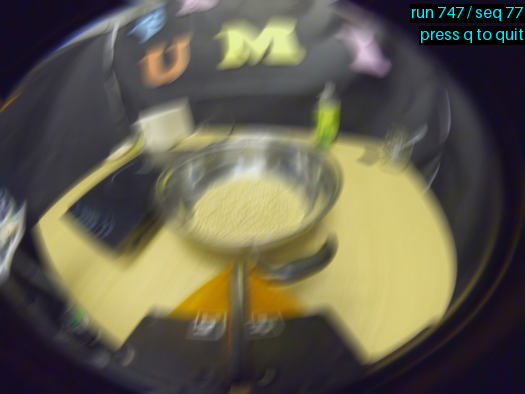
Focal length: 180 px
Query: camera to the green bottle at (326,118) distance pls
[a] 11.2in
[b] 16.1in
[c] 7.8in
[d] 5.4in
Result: b
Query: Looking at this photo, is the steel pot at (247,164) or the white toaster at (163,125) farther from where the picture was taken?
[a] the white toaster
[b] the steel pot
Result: a
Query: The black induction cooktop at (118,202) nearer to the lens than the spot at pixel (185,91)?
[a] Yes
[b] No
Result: a
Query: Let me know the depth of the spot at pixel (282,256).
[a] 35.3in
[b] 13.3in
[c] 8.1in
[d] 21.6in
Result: c
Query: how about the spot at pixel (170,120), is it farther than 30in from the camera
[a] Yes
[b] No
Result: b
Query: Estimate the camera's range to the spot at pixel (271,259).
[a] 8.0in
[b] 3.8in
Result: a
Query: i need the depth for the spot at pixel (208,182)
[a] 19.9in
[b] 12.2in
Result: b
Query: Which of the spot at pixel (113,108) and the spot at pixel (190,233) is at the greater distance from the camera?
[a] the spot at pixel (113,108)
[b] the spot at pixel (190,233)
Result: a
